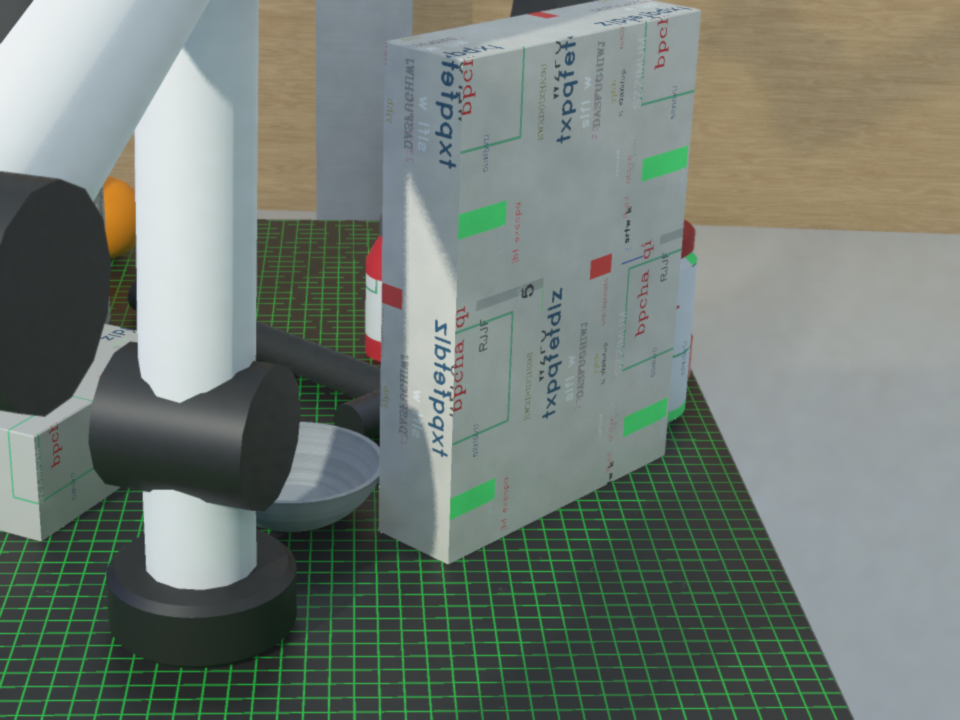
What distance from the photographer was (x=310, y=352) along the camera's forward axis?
1158 mm

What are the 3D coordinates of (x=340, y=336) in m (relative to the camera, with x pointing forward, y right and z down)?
(1.249, -0.101, -0.017)

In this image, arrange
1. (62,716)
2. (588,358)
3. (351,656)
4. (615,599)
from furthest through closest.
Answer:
(588,358) > (615,599) > (351,656) > (62,716)

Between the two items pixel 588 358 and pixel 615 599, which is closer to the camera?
pixel 615 599

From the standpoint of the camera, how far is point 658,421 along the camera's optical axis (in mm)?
1064

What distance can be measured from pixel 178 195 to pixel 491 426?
243 mm

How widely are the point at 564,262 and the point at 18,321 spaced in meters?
0.481

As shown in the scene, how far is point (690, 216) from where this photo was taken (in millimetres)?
3717

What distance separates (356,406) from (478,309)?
0.196m

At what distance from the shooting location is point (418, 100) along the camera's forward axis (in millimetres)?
865

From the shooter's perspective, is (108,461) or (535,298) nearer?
(108,461)

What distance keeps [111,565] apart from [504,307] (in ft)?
0.796

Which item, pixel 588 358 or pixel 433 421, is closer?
pixel 433 421

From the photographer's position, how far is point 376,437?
109.3 cm

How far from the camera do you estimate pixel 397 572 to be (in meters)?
0.935

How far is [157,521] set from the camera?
835mm

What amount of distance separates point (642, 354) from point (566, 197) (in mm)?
140

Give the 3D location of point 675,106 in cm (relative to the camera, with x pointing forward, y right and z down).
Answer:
(98.2, 11.1, -14.4)

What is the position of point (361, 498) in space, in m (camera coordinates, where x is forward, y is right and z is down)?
(0.962, -0.066, 0.077)

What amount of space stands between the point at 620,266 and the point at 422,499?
6.95 inches

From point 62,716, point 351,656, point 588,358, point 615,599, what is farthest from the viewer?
point 588,358

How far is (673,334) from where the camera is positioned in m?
1.049

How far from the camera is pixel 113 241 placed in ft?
4.451
